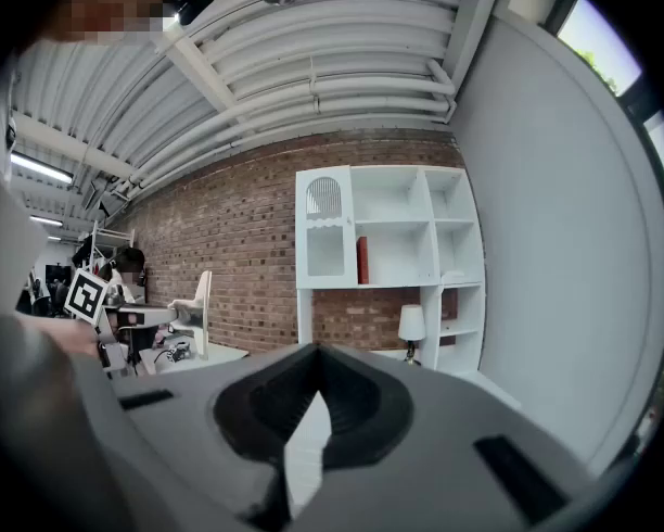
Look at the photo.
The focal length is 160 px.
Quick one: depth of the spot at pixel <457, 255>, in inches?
35.2
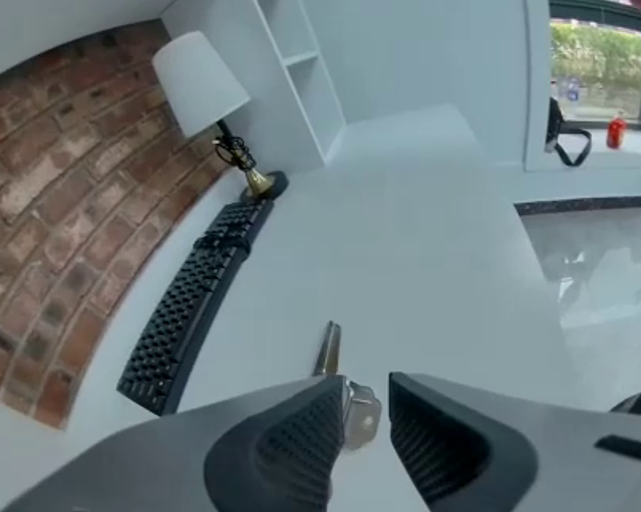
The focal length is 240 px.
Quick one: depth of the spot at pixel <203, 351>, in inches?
12.7
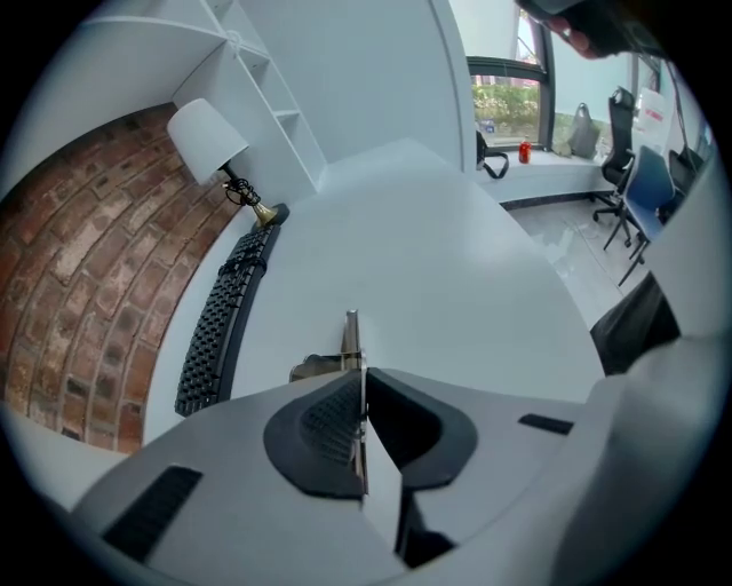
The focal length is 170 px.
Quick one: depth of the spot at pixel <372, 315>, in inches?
7.6
